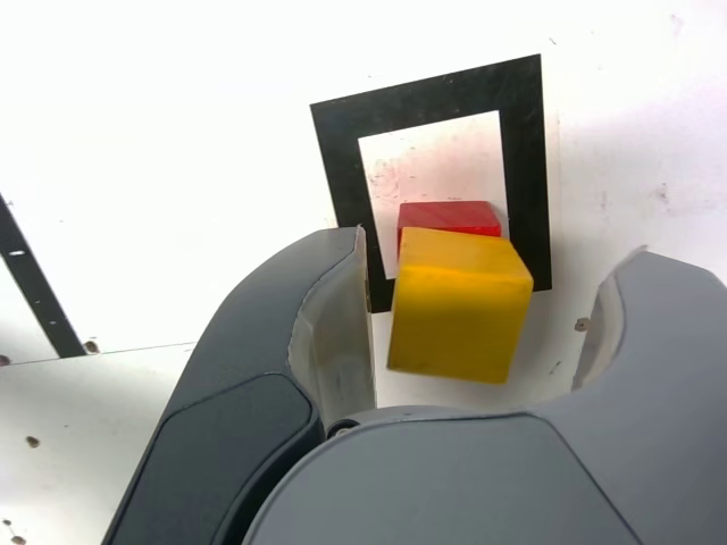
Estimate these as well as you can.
Input: Sliding a ruler held flat across the picture from its bottom edge upward, which of the yellow cube at (459, 305) or the red cube at (448, 215) does the ruler reach first?
Output: the yellow cube
Input: If the picture loses rows of pixels from its bottom, does the red cube at (448, 215) outlast the yellow cube at (459, 305)?
Output: yes
